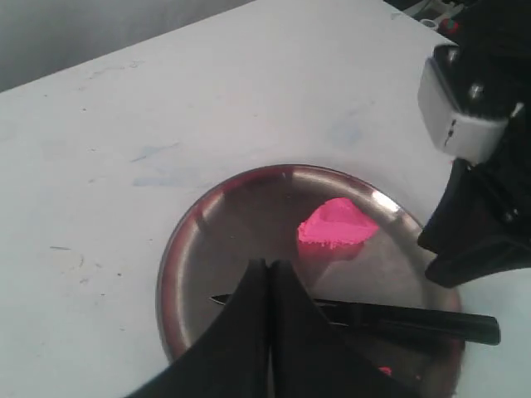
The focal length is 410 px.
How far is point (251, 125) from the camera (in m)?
0.483
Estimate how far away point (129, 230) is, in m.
0.371
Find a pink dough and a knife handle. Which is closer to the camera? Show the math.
Pink dough: pixel (338, 224), depth ≈ 39.0 cm
Knife handle: pixel (432, 323), depth ≈ 33.7 cm
Depths: 33.7 < 39.0
Closer to the camera: knife handle
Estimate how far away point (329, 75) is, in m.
0.577
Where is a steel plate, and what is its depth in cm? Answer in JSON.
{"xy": [246, 219], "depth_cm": 38.6}
